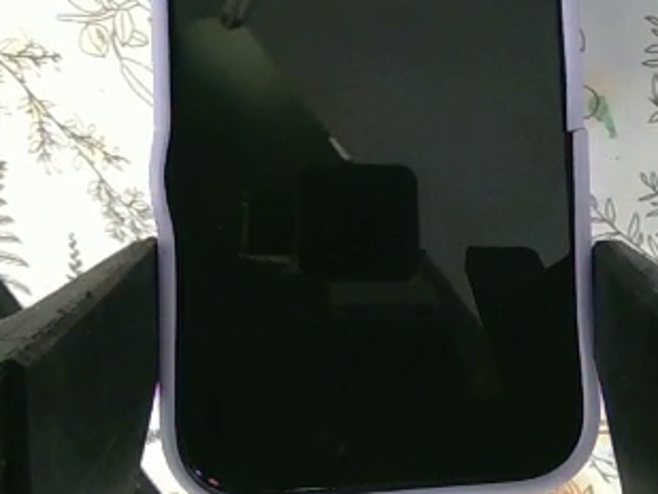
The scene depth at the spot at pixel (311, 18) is 140 mm.
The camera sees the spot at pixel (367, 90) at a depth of 140 mm.
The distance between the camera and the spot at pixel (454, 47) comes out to 140 mm.
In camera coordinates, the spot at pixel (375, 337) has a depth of 141 mm.
